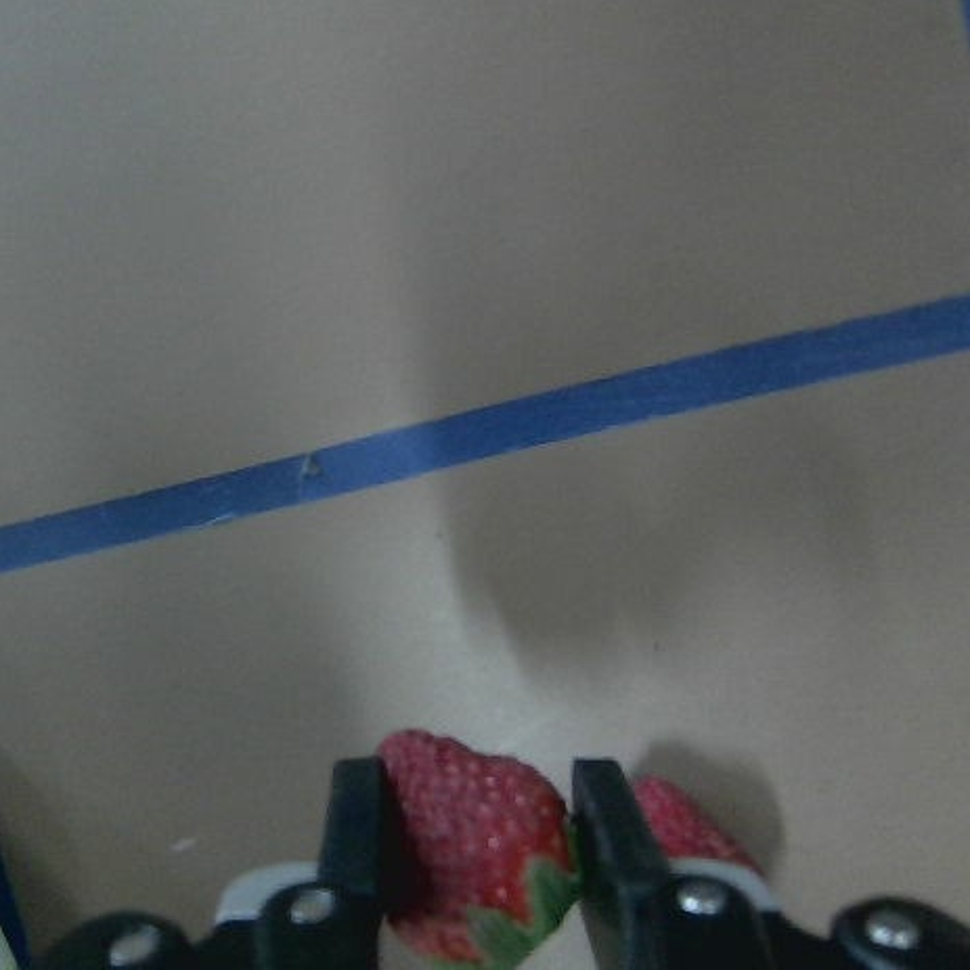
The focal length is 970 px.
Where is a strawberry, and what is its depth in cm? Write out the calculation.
Position in the image: (487, 885)
Endpoints: (407, 852), (568, 842)
Size in pixels = sqrt((568 - 407)^2 + (852 - 842)^2) = 161 px
True size ≈ 2.3 cm
Distance = focal length * true size / size in pixels = 970 * 2.3 / 161 = 13.9 cm
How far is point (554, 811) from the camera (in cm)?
14.3
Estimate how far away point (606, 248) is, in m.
0.180
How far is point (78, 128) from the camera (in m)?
0.195
